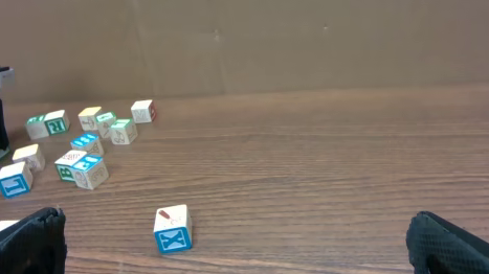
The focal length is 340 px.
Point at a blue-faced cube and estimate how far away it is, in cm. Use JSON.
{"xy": [15, 176], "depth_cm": 43.1}
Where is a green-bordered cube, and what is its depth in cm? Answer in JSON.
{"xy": [125, 131], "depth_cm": 51.8}
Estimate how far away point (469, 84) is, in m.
0.563
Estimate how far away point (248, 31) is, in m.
0.597
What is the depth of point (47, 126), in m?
0.578
